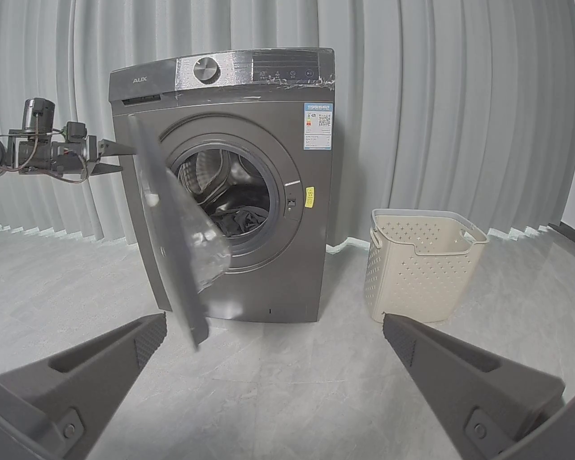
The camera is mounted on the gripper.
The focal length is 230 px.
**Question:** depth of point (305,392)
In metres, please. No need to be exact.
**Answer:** 0.59

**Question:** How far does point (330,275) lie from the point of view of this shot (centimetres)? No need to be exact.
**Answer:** 106

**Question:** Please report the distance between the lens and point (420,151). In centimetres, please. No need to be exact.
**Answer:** 105

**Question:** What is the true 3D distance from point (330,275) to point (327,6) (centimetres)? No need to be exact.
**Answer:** 122

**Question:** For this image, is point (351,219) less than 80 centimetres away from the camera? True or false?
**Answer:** false

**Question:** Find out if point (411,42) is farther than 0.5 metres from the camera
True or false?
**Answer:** true

